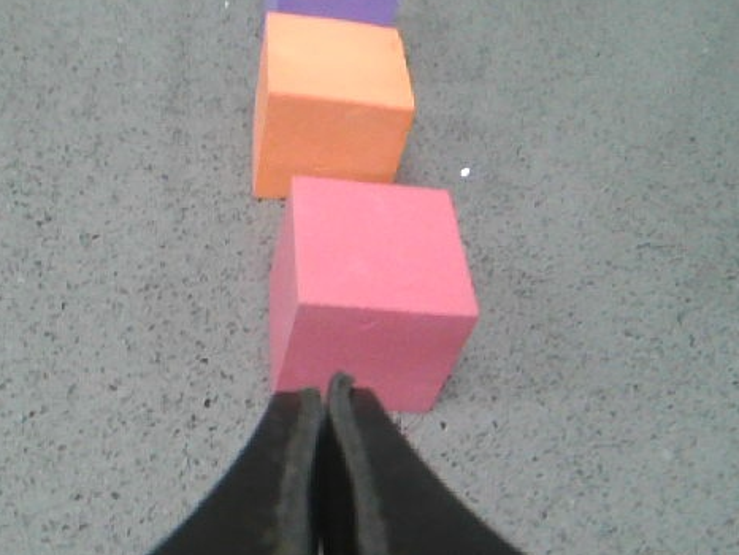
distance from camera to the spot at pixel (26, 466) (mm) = 246
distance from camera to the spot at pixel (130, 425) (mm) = 263
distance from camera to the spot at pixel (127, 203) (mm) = 332
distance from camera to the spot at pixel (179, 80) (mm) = 397
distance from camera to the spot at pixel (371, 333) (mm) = 253
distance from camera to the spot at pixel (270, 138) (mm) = 325
